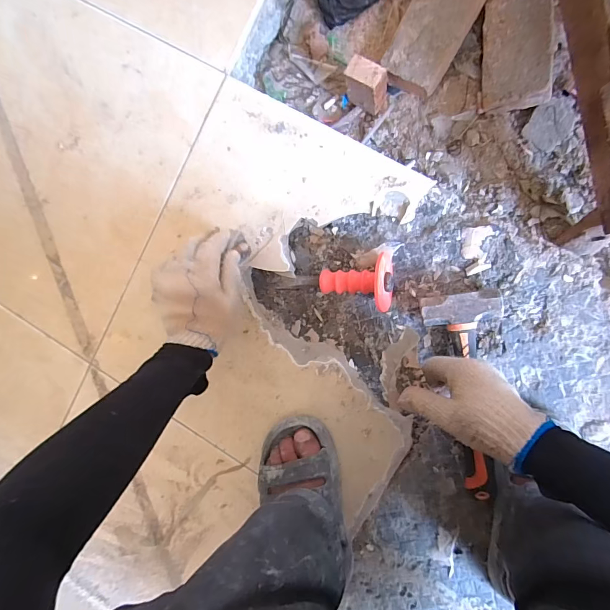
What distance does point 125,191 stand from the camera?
1.977ft

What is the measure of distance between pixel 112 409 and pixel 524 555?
443 millimetres

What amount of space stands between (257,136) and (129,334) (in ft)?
1.205

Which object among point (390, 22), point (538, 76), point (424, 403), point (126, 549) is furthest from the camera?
point (126, 549)

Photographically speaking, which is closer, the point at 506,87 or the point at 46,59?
the point at 506,87

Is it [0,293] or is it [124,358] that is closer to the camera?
[124,358]

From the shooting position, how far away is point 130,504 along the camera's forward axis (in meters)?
0.621

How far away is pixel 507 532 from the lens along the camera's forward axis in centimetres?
41.3

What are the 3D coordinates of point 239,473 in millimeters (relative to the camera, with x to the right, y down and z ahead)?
(-98, 262, 578)

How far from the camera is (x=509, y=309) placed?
48.2 cm

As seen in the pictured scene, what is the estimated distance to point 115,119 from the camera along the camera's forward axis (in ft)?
1.989

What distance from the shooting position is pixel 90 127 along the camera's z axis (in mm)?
620

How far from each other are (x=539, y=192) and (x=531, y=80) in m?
0.155

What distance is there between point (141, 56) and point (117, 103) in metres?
0.080

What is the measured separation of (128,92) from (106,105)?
0.043 meters

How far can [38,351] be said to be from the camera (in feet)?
2.157

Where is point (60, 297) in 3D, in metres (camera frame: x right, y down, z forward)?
(-0.397, -0.011, 0.640)

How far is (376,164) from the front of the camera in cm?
50.5

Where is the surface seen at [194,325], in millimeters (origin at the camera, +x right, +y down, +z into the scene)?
(-125, 24, 437)

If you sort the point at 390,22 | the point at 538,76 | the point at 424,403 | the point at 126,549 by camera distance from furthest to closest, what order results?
the point at 126,549, the point at 390,22, the point at 538,76, the point at 424,403

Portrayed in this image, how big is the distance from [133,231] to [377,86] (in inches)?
16.74

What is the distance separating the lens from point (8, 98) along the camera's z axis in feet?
2.164

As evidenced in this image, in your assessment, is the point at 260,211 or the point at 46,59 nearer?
the point at 260,211
